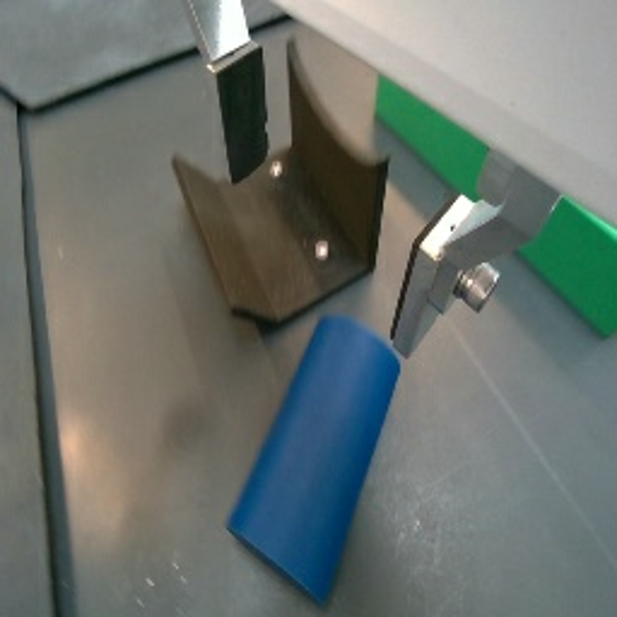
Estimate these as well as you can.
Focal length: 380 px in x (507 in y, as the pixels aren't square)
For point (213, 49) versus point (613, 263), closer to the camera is point (213, 49).
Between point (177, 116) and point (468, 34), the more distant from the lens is point (177, 116).
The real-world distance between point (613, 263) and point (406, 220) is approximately thirteen centimetres.
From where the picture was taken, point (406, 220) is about twenty-nine centimetres away.
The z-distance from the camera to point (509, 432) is twenty-one centimetres.
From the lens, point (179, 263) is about twenty-eight centimetres away.
